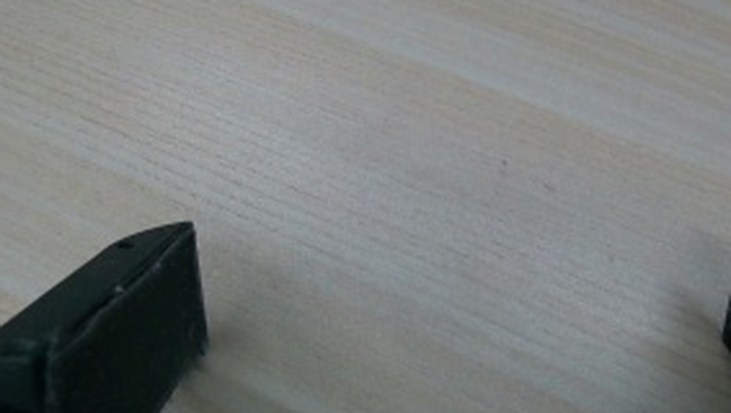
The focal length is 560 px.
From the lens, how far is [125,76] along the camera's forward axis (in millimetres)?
133

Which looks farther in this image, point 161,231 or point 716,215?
point 716,215

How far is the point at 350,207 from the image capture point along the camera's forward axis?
0.113m

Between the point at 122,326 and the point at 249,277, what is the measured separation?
0.041m

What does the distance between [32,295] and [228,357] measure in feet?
0.130

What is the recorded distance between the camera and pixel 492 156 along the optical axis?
4.60 inches

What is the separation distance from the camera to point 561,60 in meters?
0.127

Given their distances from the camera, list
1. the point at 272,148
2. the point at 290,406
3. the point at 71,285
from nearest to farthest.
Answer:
the point at 71,285, the point at 290,406, the point at 272,148

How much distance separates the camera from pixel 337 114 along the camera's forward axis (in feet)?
0.405

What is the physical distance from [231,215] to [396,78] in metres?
0.047

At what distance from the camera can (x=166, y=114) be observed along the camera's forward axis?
127 mm

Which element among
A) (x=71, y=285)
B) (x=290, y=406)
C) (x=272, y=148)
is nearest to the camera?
(x=71, y=285)

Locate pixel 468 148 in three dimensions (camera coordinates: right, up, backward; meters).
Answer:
(0.022, 0.012, -0.118)

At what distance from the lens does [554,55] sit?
128 mm

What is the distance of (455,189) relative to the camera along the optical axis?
4.48 inches

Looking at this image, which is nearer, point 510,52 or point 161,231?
point 161,231

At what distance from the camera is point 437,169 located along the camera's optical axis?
0.381 feet

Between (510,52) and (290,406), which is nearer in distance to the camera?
(290,406)

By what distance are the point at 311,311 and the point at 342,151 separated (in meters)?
0.034

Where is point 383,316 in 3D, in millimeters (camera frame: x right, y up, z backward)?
(3, -20, -104)

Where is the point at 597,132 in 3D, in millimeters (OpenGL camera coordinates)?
(50, 16, -118)

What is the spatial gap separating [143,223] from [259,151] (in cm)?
2.7

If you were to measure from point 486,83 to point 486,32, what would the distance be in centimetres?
1.6
